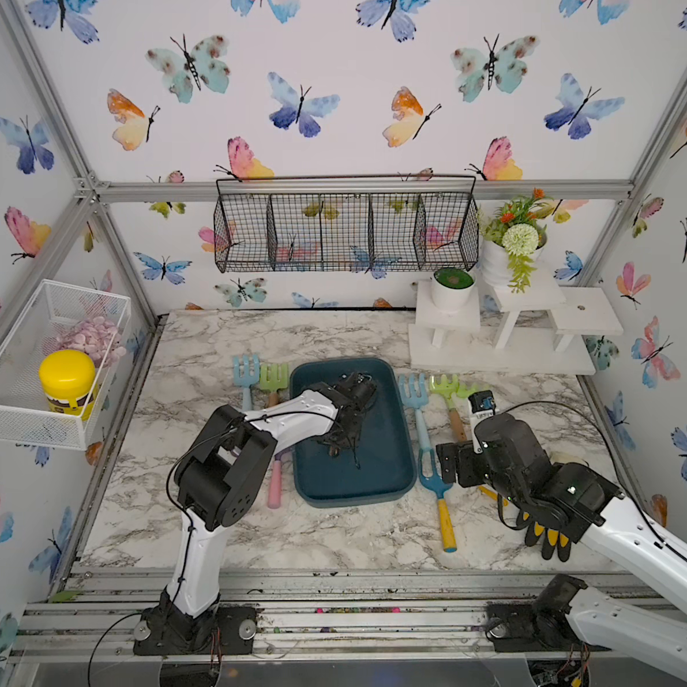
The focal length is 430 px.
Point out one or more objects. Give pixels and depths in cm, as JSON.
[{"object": "purple fork pink handle", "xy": [274, 483], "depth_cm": 91.2}, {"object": "white tiered plant stand", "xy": [536, 327], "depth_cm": 122.1}, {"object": "small white pot", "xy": [451, 289], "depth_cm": 96.3}, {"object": "yellow lidded jar", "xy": [68, 375], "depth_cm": 63.8}, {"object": "pink flower bunch", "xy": [99, 338], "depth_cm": 70.5}, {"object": "white pot with flowers", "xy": [514, 232], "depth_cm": 83.6}]
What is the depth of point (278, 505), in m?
0.893
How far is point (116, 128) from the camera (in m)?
0.873
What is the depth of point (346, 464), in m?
0.955
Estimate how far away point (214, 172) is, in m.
0.952
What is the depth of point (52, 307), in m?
0.791
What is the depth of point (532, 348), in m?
1.143
